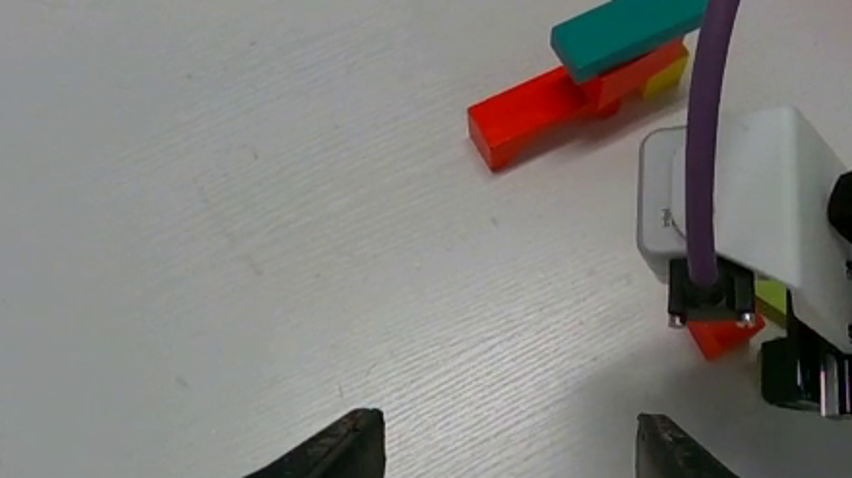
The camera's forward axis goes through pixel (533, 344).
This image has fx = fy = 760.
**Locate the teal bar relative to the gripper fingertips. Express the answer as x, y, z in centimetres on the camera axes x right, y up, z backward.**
(6.2, 16.8, -19.5)

